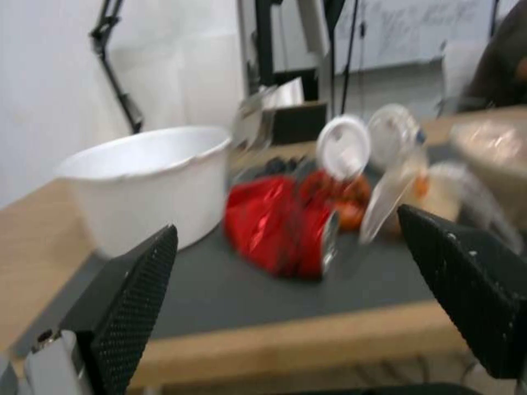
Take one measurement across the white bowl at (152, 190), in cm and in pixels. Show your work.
Physical size ≈ 17.4 cm
Endpoints: (77, 201), (226, 181)
Apparent size = √((226 − 77)² + (201 − 181)²) = 150 px
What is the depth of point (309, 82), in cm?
259.0
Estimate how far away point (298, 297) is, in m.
0.26
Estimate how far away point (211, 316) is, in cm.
25.0
